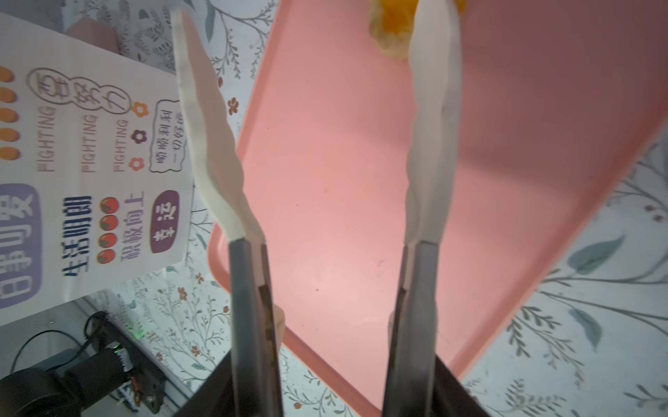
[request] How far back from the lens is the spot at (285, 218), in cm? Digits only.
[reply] 23.9
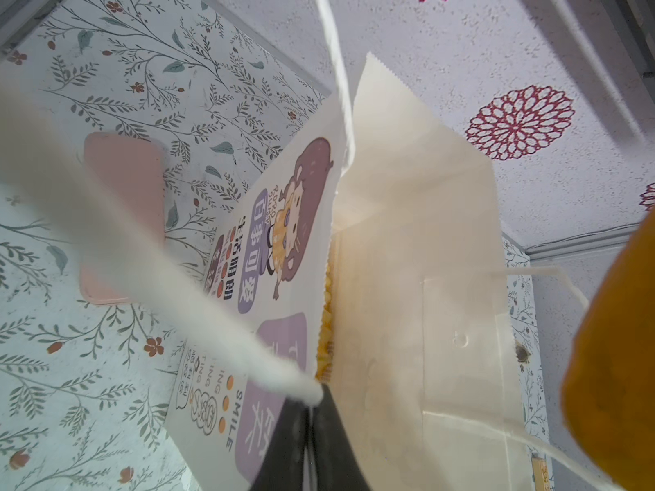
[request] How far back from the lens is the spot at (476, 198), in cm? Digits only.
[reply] 18.4
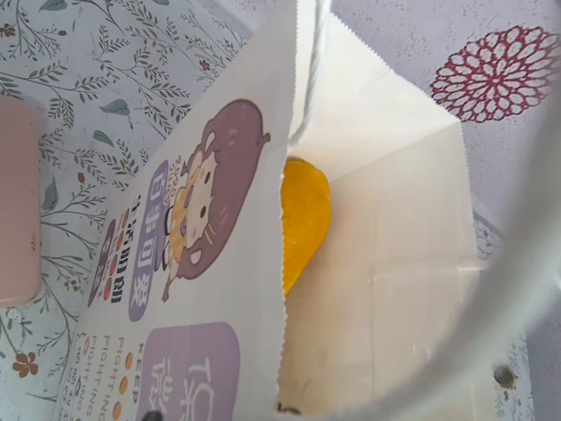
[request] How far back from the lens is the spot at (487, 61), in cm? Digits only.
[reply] 58.5
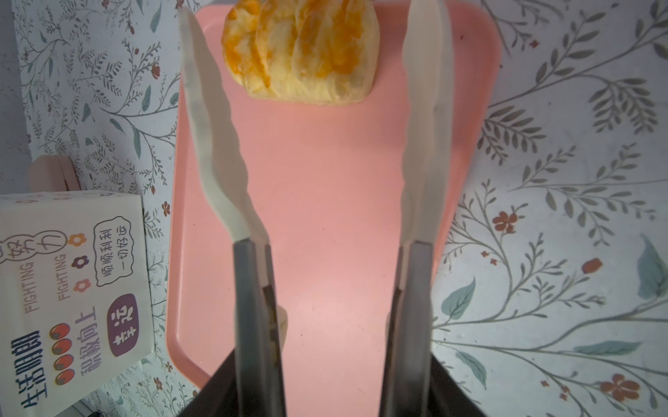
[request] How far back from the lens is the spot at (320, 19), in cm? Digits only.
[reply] 13.6
